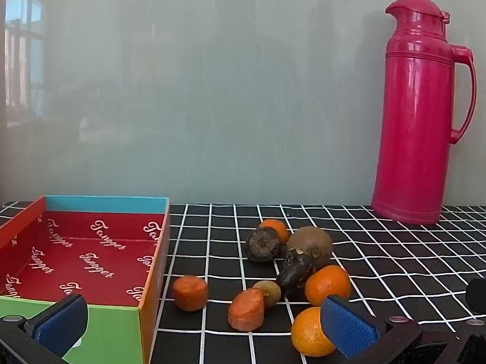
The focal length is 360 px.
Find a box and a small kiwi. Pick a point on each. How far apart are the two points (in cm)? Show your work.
Box: at (103, 249), depth ≈ 40.9 cm
Small kiwi: at (312, 240), depth ≈ 36.3 cm
Difference across the image ≈ 23.3 cm
Depth difference = 40.9 - 36.3 = 4.6 cm
Distance = sqrt(difference across the image^2 + depth difference^2) = sqrt(23.3^2 + 4.6^2) = 23.7 cm
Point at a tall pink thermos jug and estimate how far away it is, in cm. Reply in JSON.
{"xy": [418, 135], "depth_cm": 48.3}
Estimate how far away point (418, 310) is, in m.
0.29
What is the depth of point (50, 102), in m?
0.58
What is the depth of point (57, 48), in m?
0.55
